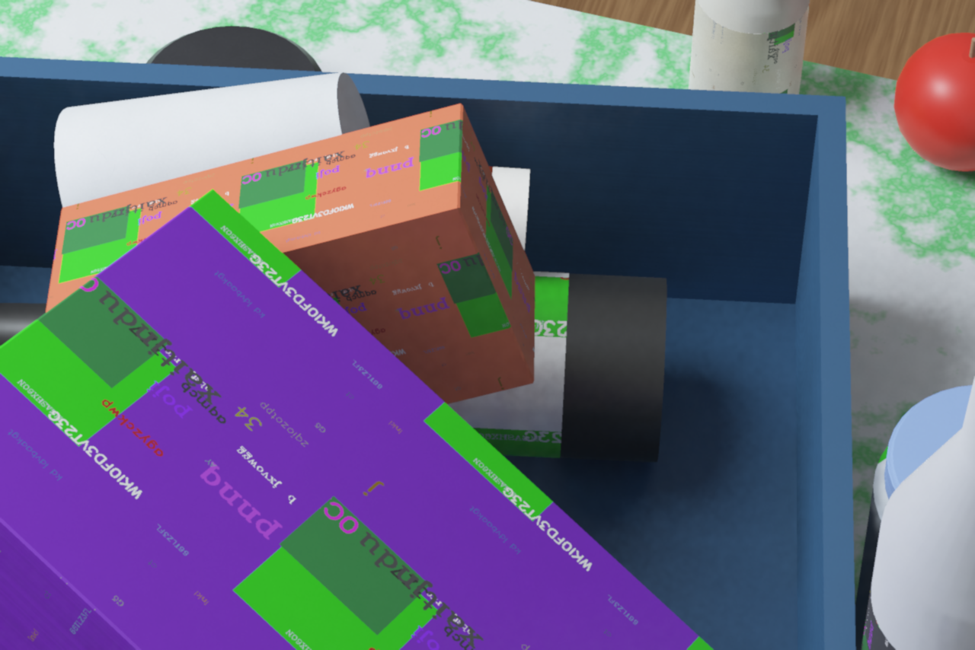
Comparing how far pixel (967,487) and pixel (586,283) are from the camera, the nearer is pixel (967,487).
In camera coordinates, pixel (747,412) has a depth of 1.6 metres.
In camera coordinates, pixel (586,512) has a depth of 1.6 metres.
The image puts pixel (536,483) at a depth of 1.6 metres.
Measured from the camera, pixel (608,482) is 1.6 metres away.
